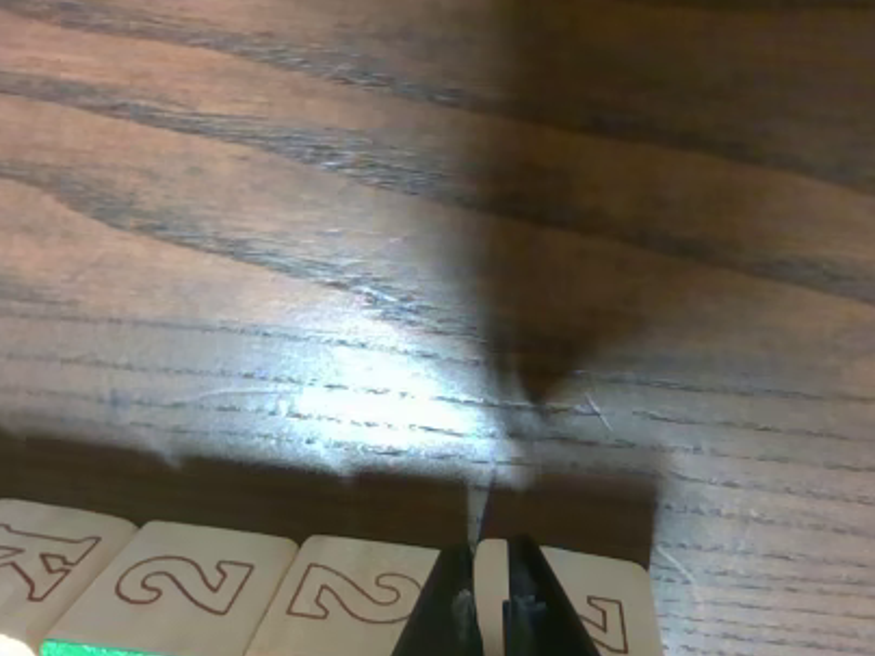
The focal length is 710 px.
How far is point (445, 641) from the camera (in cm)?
7.5
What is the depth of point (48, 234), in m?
0.113
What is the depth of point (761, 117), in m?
0.095
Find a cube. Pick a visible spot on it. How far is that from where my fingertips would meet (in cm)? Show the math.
Where the fingertips would meet: pixel (468, 599), depth ≈ 9.5 cm
Cube: pixel (146, 644), depth ≈ 10.4 cm
Forward = object depth - fingertip depth = 10.4 - 9.5 = 0.9 cm
Right of the fingertips ≈ -4.8 cm
Down from the fingertips ≈ 1.1 cm
Total distance = sqrt(forward^2 + right^2 + down^2) = sqrt(0.9^2 + (-4.8)^2 + 1.1^2) = 5.0 cm
